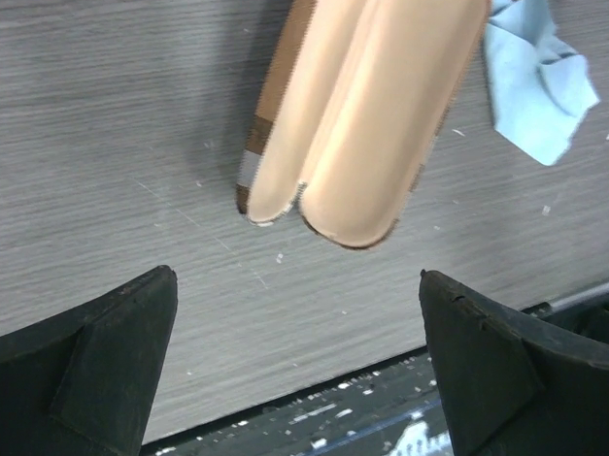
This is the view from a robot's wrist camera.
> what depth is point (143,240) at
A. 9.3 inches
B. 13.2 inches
A
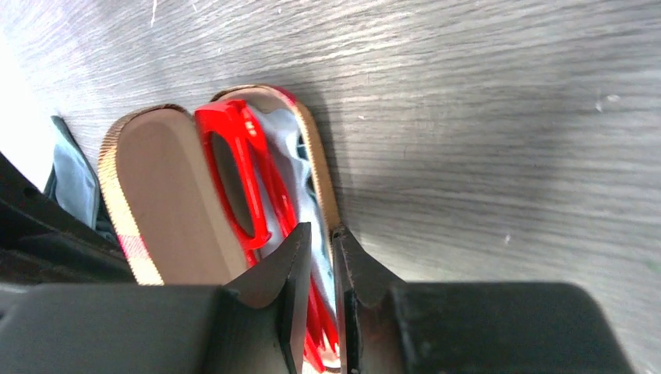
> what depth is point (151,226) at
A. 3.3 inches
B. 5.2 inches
B
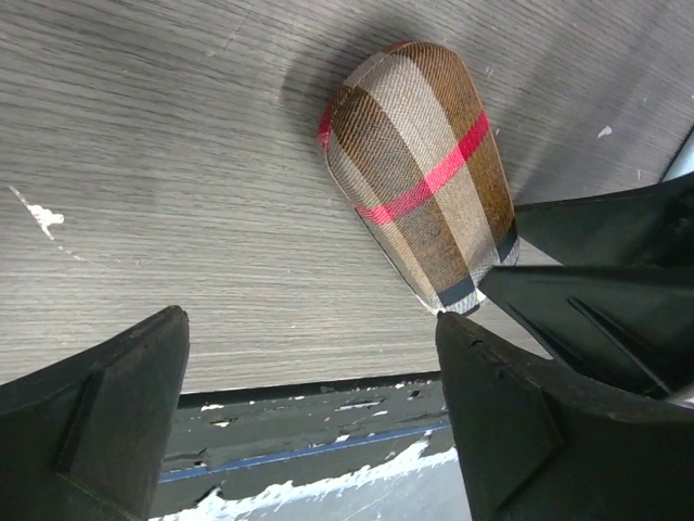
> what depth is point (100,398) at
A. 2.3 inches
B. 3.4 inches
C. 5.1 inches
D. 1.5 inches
B
